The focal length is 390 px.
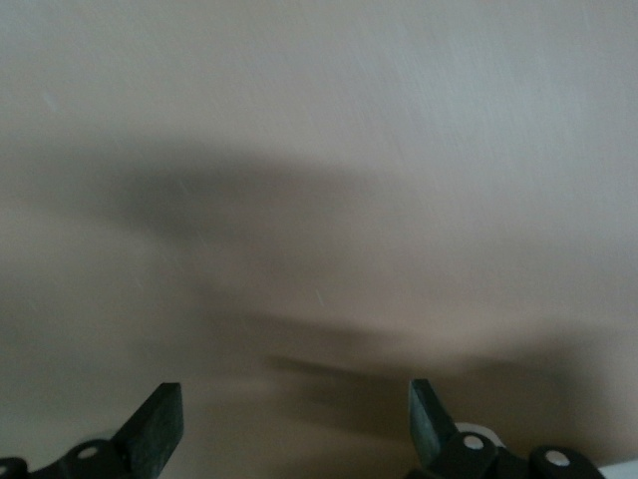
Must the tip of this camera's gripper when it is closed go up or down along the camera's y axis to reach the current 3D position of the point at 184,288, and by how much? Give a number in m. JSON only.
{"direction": "up", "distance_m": 0.041}

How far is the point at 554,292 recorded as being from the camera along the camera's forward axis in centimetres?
17.8

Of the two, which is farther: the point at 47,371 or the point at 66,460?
the point at 47,371

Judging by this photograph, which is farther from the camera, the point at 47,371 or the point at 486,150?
the point at 47,371

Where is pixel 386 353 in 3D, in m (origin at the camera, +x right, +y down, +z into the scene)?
(0.031, 0.054, 0.189)

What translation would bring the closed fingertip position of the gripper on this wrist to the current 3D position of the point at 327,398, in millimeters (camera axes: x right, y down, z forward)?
(13, 17, 32)

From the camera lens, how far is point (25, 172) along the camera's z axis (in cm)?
16.7

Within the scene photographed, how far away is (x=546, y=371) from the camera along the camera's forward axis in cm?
18.9

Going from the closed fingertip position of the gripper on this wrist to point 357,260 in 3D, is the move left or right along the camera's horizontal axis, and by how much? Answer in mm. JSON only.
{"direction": "right", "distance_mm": 26}

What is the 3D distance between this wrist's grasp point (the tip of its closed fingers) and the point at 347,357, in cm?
3.5

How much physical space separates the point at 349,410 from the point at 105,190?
6.21 inches

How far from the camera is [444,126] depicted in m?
0.158

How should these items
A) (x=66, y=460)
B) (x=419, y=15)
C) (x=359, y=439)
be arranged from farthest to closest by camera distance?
1. (x=359, y=439)
2. (x=419, y=15)
3. (x=66, y=460)

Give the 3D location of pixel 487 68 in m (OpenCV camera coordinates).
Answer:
(0.066, -0.069, 0.152)

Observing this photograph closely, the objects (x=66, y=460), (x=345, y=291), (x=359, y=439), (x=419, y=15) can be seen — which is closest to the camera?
(x=66, y=460)

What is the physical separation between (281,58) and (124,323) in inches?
5.61

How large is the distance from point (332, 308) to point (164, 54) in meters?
0.129

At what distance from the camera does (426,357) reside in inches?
7.43

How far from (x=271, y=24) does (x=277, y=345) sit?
0.461 ft

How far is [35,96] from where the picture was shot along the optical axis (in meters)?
0.158

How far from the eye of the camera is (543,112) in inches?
6.13

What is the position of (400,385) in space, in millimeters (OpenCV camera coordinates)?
(39, 71, 193)

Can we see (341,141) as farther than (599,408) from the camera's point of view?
No

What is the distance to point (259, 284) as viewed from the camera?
180mm

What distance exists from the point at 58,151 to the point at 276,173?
9.4cm

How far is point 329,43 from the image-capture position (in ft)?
0.494

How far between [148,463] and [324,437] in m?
0.106
